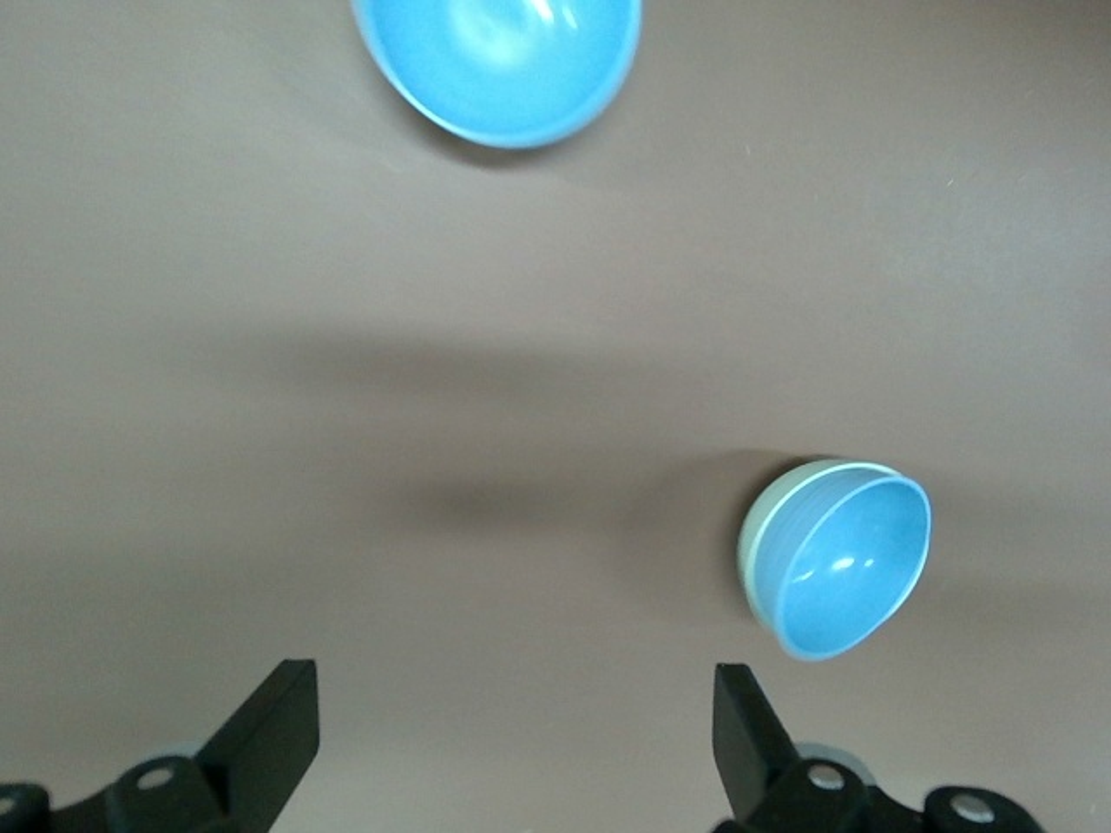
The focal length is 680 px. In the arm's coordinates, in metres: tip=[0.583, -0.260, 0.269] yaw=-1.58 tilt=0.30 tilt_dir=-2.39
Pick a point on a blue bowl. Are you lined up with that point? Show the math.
Blue bowl: at (848, 566)
Spot straight below the gripper: (451, 396)
Error right in the picture ≈ 0.269 m
Error up in the picture ≈ -0.137 m
Picture right, in the arm's axes = (cos(yaw), sin(yaw)) = (cos(-1.58), sin(-1.58)) = (-0.009, -1.000)
Picture up, in the arm's axes = (-sin(yaw), cos(yaw)) = (1.000, -0.009)
Move = error right × picture right + error up × picture up = 0.269 × (-0.009, -1.000) + (-0.137) × (1.000, -0.009) = (-0.139, -0.268) m
Target = tip + move = (0.583, -0.260) + (-0.139, -0.268) = (0.444, -0.528) m
Distance to move = √((-0.139)² + (-0.268)²) = 0.302 m
Lined up (within 0.02 m)? 0.302 ≥ 0.02, so no
